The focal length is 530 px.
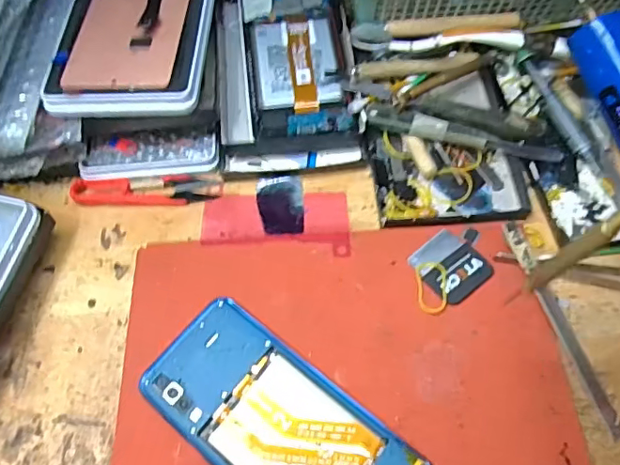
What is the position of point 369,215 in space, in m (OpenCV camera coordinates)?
(0.040, -0.012, 0.363)

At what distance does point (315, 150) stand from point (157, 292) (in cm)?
14.9

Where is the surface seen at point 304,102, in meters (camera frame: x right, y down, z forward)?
(-0.004, -0.091, 0.373)

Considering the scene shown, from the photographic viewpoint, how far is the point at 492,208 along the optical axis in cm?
36.4

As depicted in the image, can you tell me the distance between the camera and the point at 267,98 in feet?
1.224

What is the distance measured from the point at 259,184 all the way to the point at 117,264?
11.1 cm

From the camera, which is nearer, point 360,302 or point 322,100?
point 360,302

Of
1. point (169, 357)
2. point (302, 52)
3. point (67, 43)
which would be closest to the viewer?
point (169, 357)

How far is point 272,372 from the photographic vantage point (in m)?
0.307

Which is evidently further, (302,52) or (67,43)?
(302,52)

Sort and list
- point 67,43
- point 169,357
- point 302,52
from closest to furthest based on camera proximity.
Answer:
point 169,357 < point 67,43 < point 302,52

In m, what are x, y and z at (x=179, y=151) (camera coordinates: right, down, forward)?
(-0.093, -0.058, 0.374)

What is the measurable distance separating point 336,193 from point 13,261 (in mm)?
211

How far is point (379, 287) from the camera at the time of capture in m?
0.336

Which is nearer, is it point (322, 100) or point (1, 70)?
point (1, 70)

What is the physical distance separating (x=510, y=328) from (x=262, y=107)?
0.705ft

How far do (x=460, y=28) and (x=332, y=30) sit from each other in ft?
0.315

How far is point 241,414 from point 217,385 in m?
0.021

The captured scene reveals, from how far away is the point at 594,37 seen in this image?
33.9 centimetres

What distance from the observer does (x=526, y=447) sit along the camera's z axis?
0.294 metres

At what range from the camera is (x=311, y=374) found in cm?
30.7

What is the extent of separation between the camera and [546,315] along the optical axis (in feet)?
1.055

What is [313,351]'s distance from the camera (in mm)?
318
